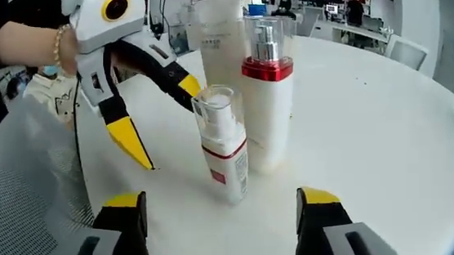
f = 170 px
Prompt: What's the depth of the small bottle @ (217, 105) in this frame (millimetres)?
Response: 105 millimetres.

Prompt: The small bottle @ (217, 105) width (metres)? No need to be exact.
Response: 0.03 metres.

